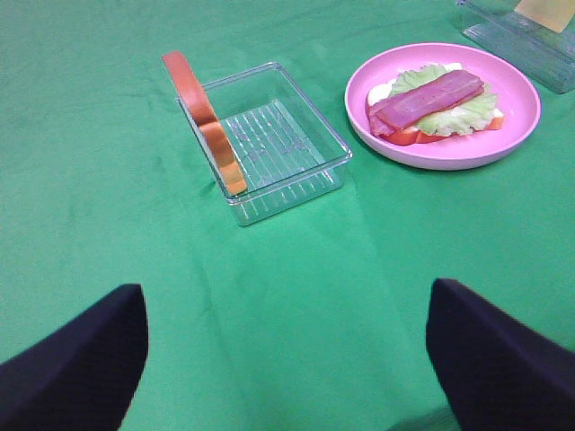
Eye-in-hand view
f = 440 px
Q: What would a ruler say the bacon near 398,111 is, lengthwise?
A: 131mm
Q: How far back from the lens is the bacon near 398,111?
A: 489mm
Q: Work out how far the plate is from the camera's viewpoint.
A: 485mm
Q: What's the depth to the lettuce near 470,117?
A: 487mm
